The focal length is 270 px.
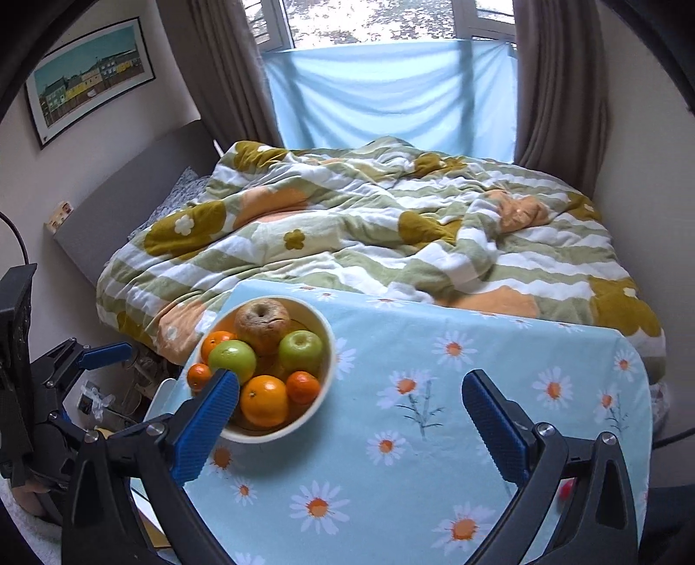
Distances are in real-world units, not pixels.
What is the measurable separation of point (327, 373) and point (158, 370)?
3.801ft

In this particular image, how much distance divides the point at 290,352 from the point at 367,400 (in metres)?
0.101

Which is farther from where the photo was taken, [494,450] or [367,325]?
[367,325]

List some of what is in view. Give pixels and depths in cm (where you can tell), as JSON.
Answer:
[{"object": "cream bowl", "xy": [327, 361], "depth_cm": 28.9}, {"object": "curtained window", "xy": [391, 87]}]

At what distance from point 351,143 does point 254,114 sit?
1.871 ft

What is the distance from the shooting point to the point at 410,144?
1109 millimetres

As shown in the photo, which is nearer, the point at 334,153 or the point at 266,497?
the point at 266,497

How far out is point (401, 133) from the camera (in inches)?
47.29

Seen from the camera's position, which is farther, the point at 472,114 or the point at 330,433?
the point at 472,114

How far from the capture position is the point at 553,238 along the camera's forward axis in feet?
2.027

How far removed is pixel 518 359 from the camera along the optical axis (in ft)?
0.901

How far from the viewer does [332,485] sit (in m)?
0.226

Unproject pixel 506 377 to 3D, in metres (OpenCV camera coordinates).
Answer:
(0.187, 0.095, 0.264)

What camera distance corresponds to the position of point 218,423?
0.291 ft

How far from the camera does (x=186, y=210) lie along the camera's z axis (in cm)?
79.3

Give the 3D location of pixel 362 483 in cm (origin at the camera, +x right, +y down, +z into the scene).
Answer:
(1.4, 19.0, 22.4)

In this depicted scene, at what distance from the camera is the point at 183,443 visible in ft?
0.204

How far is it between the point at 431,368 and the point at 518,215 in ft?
2.144
